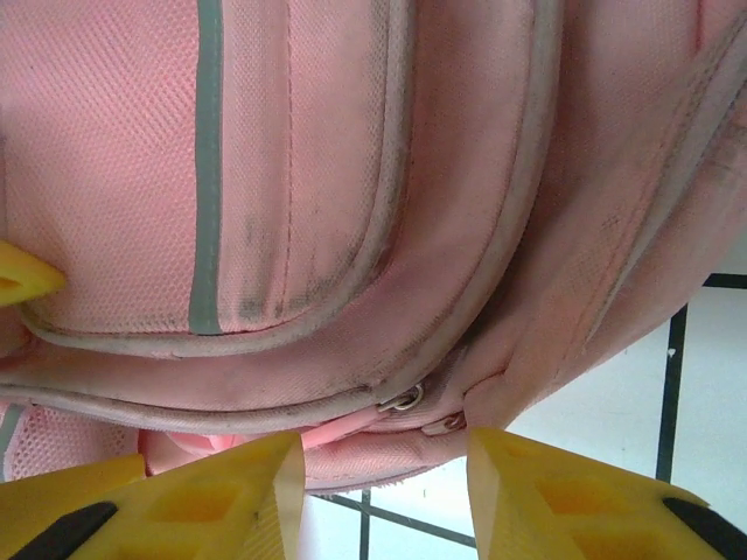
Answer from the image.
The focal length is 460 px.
If I nudge the small metal zipper sliders at pixel column 403, row 400 away from the grey-green trim strip at pixel column 208, row 163, which way does it travel in the photo, left or right?
Right.

After rotating the picture a whole turn, is the grey-green trim strip at pixel column 208, row 163 on the left or right of the small metal zipper sliders at pixel column 403, row 400?
Left.

Working up from the photo's lower edge, would the small metal zipper sliders at pixel column 403, row 400 be met sooner than the grey-green trim strip at pixel column 208, row 163?
Yes.

